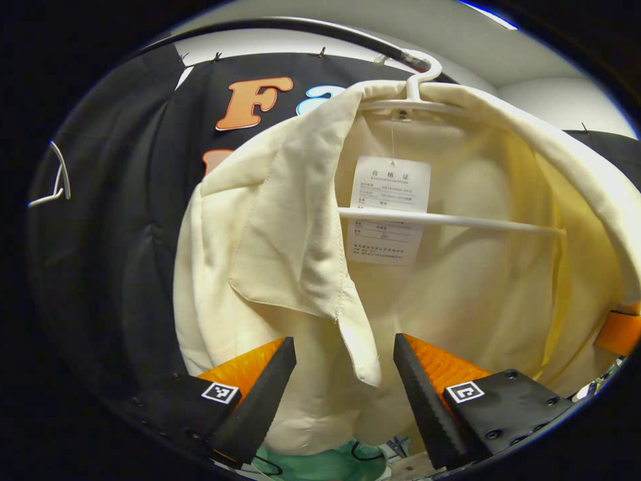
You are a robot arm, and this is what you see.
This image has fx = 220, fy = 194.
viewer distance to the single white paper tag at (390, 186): 13.0 cm
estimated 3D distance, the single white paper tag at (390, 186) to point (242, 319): 15.5 cm
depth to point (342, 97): 11.3 cm
